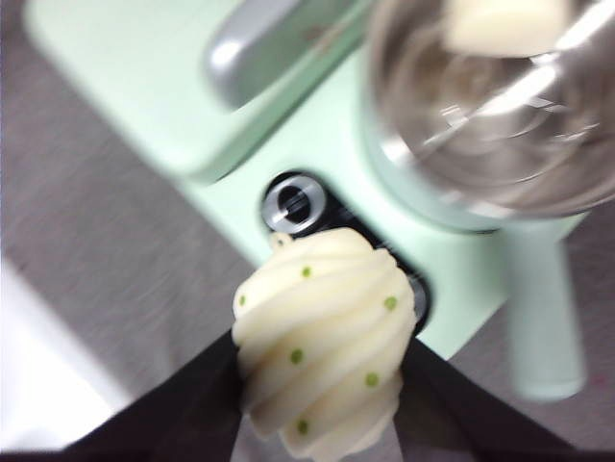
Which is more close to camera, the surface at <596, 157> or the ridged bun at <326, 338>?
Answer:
the ridged bun at <326, 338>
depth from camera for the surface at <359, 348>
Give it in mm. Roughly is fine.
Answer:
95 mm
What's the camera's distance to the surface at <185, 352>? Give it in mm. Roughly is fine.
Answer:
332 mm
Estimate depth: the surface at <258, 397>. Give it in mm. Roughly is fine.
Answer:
99 mm
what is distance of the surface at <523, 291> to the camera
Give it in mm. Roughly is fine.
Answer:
212 mm
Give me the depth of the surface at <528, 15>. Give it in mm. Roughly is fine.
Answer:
214 mm
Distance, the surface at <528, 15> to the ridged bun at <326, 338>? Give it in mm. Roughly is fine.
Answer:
203 mm
